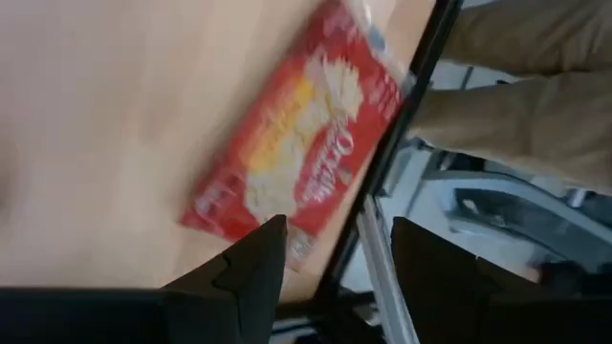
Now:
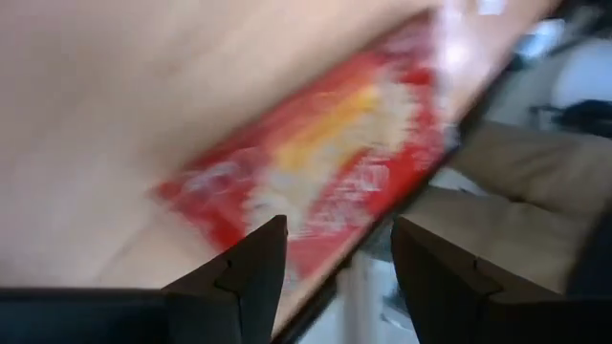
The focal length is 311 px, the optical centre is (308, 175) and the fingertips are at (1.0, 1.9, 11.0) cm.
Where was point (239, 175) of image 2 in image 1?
[229, 188]
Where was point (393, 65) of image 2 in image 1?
[322, 50]
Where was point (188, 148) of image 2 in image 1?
[187, 181]
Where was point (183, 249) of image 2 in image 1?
[216, 248]
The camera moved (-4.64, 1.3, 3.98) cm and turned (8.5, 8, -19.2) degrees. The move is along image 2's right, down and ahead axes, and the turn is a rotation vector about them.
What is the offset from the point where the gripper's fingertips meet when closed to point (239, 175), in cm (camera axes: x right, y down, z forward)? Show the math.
Match in image 1: (229, 188)
Lens distortion: small
Without the rotation = (229, 188) rotated by (-8.5, -8, 19.2) degrees = (173, 200)
Shift in x = 173 − 239 = -66 px
Pixels from centre = 173 − 308 = -135 px
Depth = (focal length × move right − pixels from centre × move ahead) ÷ shift = (311 × (-4.64) − (-135) × 3.98) ÷ (-66) = (-1443.04 − (-537.3)) ÷ (-66) = -905.74 ÷ (-66) = 13.7 cm
Right of the camera = (x − centre x) × depth ÷ focal length = (239 − 308) × 13.7 ÷ 311 = -3.0 cm
Down from the camera = (y − centre y) × depth ÷ focal length = (175 − 175) × 13.7 ÷ 311 = 0.0 cm
Offset = (right, down, depth) − fingertips = (-3.0, 0.0, 13.7) − (1.0, 1.9, 11.0) = (-4.0, -1.9, 2.7) cm
Between the fingers? no
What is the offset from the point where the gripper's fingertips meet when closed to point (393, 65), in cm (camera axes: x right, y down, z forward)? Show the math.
Match in image 1: (322, 50)
Lens distortion: small
Without the rotation = (322, 50) rotated by (-8.5, -8, 19.2) degrees = (311, 104)
Shift in x = 311 − 393 = -82 px
Pixels from centre = 311 − 308 = 3 px
Depth = (focal length × move right − pixels from centre × move ahead) ÷ shift = (311 × (-4.64) − 3 × 3.98) ÷ (-82) = (-1443.04 − 11.94) ÷ (-82) = -1454.98 ÷ (-82) = 17.7 cm
Right of the camera = (x − centre x) × depth ÷ focal length = (393 − 308) × 17.7 ÷ 311 = 4.8 cm
Down from the camera = (y − centre y) × depth ÷ focal length = (65 − 175) × 17.7 ÷ 311 = -6.3 cm
Offset = (right, down, depth) − fingertips = (4.8, -6.3, 17.7) − (1.0, 1.9, 11.0) = (3.8, -8.2, 6.7) cm
Between the fingers? no
